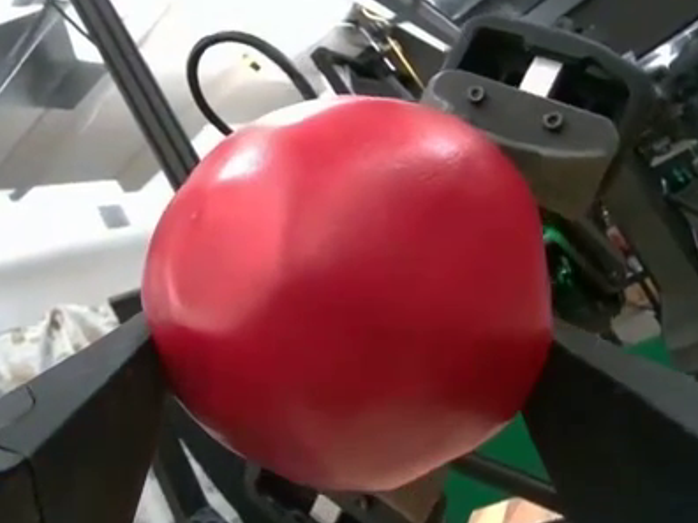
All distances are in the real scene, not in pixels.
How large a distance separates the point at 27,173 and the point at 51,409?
11.428 feet

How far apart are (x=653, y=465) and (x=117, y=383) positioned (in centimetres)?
7.0

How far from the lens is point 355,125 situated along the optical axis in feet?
0.281

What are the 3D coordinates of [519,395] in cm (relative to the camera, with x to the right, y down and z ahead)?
(2.6, 2.0, 9.1)

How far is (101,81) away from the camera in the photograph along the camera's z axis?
107.09 inches

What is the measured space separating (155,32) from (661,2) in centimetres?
321.3

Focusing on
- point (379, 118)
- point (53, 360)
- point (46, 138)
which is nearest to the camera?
point (379, 118)

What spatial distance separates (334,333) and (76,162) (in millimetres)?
3519

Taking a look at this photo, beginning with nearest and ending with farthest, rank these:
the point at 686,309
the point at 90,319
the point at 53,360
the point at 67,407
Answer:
the point at 67,407, the point at 686,309, the point at 53,360, the point at 90,319

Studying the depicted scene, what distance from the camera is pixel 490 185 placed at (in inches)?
3.44

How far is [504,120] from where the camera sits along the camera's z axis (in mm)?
170

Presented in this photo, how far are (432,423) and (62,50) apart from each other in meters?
2.780

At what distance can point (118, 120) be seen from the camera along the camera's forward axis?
3067 mm

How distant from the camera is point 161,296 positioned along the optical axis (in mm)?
89

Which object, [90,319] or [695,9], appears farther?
[695,9]

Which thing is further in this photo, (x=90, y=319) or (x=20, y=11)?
(x=90, y=319)

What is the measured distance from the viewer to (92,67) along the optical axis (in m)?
2.590

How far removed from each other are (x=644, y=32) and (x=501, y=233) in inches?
176.21

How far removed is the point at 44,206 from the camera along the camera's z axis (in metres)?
3.222

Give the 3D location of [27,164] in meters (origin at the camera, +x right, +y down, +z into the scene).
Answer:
(-1.765, -0.531, 2.986)

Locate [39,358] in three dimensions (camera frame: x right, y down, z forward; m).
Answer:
(-1.232, 0.387, 2.194)

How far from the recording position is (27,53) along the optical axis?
2241 millimetres
